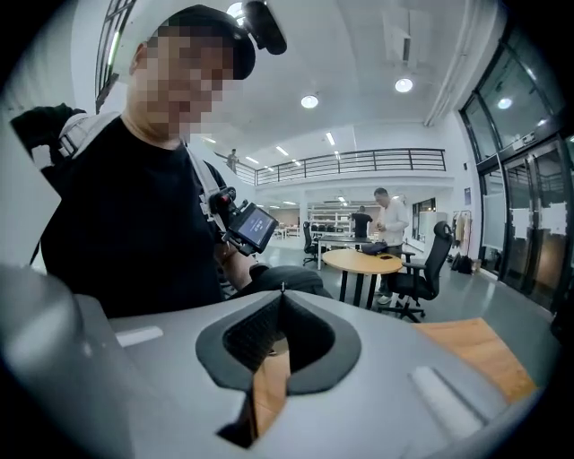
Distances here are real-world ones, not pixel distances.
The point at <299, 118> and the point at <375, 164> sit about 2.6 m from each other.
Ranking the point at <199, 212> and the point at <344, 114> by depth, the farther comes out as the point at <344, 114>.
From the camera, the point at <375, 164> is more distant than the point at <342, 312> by 3.3 m.
